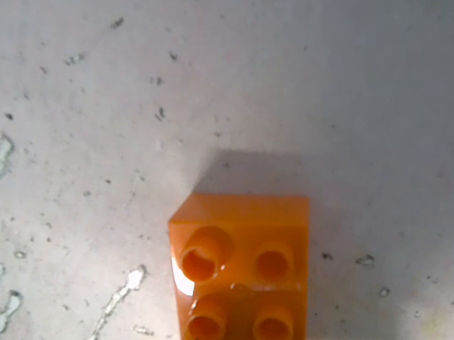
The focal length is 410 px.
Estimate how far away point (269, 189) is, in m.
0.111
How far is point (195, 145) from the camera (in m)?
0.108
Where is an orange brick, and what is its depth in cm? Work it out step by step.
Location: (237, 236)
Opposite edges: (175, 285), (307, 285)
Span in pixels = 307 - 175 = 132 px
Real span ≈ 3.0 cm
Depth = focal length × real span / span in pixels = 410 × 3.0 / 132 = 9.3 cm
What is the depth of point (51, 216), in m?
0.118
